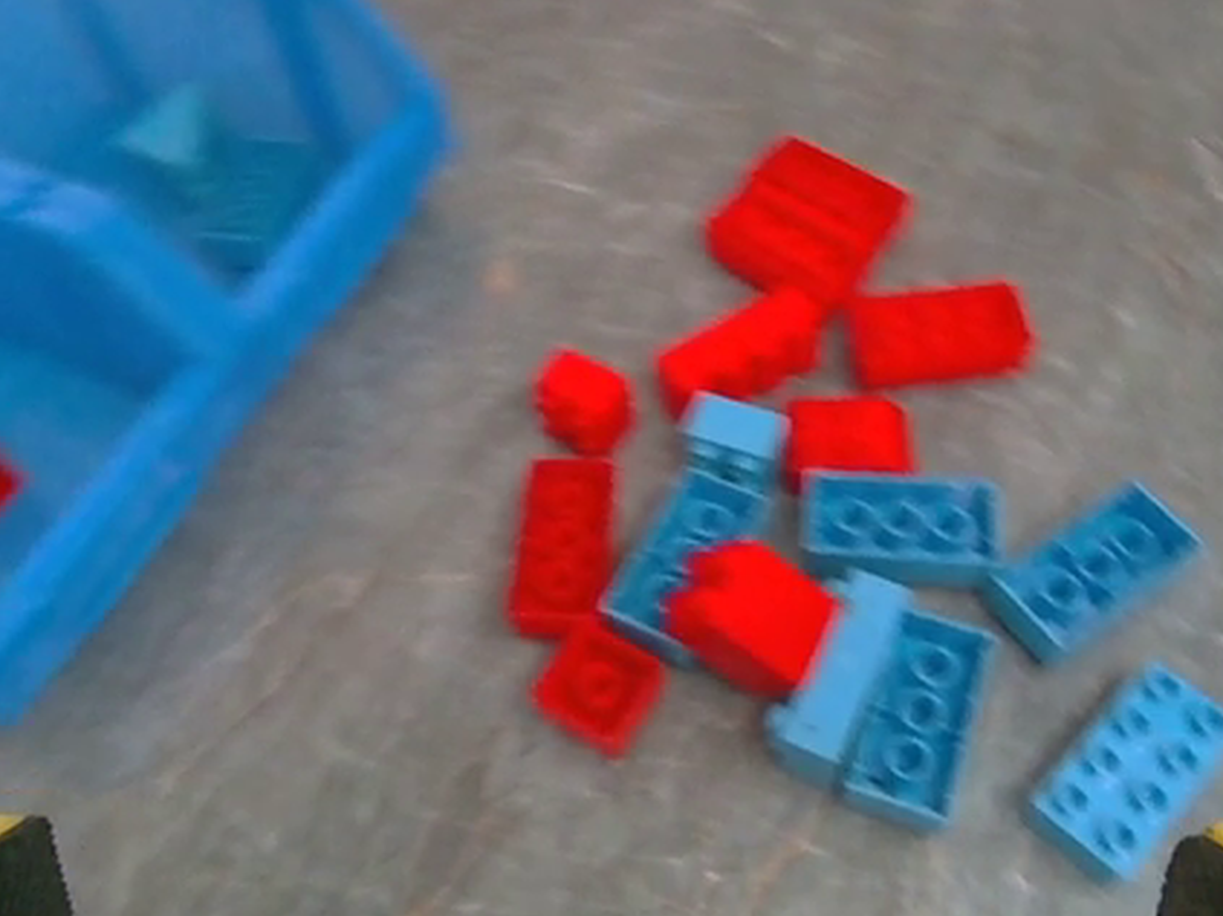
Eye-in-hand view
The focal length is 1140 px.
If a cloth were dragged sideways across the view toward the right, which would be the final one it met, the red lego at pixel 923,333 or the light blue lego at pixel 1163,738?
the light blue lego
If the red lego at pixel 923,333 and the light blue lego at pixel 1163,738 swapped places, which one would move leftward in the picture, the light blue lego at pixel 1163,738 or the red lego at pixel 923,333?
the light blue lego
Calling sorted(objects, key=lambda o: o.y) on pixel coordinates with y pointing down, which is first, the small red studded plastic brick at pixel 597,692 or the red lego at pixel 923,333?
the red lego
